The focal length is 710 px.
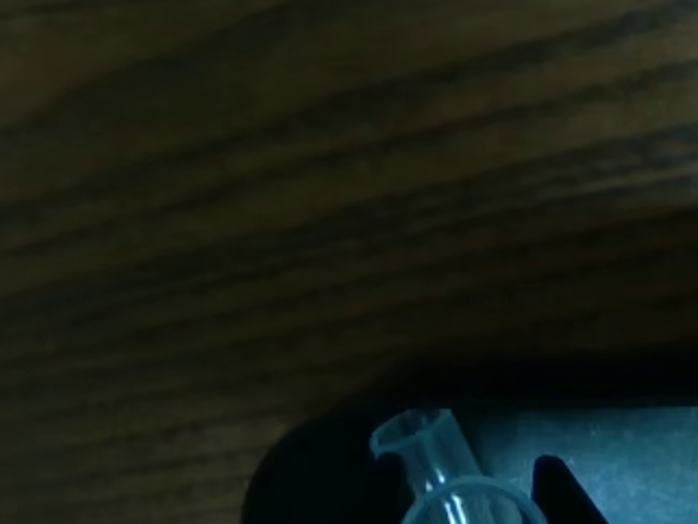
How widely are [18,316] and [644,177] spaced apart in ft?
0.440

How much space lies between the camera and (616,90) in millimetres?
124

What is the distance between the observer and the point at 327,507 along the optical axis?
15.3 centimetres

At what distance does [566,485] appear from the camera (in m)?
0.139

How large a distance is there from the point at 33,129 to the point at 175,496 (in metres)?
0.083

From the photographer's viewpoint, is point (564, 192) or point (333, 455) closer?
point (564, 192)

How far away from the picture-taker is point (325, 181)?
142 mm

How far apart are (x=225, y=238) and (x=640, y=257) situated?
0.271ft

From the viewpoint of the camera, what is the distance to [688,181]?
123 millimetres

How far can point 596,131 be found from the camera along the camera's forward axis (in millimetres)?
126

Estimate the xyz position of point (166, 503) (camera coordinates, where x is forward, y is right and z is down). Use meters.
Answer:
(0.164, -0.039, 0.053)

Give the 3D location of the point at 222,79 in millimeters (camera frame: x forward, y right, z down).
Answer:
(144, -24, -36)

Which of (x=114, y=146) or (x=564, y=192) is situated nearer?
(x=564, y=192)

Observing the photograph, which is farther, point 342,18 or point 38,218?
point 38,218

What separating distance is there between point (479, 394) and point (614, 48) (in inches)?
2.83

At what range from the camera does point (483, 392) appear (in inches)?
5.50

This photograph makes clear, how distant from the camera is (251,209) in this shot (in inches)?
5.77
